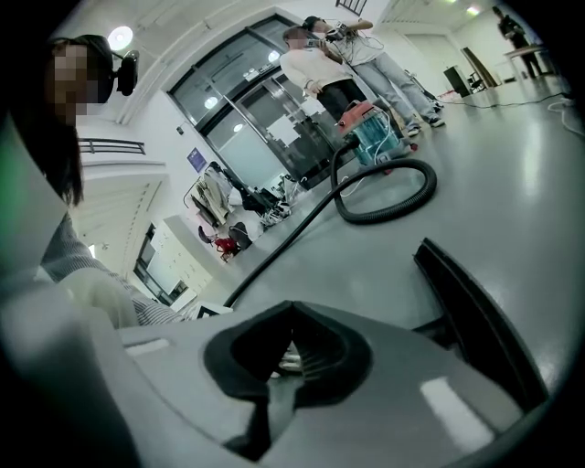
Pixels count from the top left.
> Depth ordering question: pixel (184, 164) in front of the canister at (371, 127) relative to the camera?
No.
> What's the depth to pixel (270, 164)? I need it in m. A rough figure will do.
Roughly 2.6 m from the viewpoint.
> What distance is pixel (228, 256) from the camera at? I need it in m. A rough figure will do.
That's 2.4 m.
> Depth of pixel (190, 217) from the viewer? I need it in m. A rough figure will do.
Around 2.2 m.
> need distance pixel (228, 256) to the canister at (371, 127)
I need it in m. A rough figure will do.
About 2.7 m apart.
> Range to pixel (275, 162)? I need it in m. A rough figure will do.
2.5 m or so.
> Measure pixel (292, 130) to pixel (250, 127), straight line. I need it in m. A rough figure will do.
It's about 0.8 m.
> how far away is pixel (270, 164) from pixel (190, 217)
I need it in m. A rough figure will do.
roughly 1.8 m
